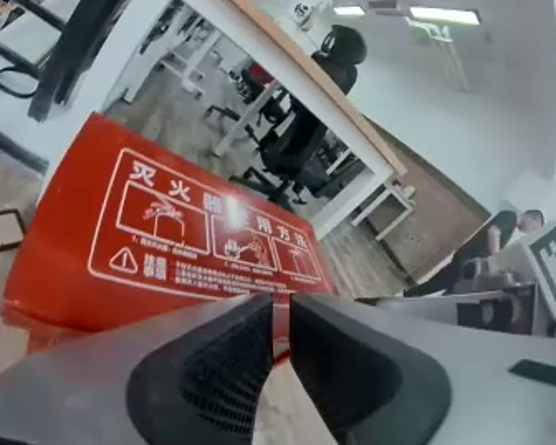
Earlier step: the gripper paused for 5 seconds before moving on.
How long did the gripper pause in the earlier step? The gripper paused for 5 seconds.
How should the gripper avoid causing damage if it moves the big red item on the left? It should grip it firmly and move it slowly, keeping it clear of the nearby table legs.
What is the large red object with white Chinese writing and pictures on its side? It is a fire extinguisher box with usage instructions printed on it.
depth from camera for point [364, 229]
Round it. about 12 feet
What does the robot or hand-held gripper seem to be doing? Approaching a red box
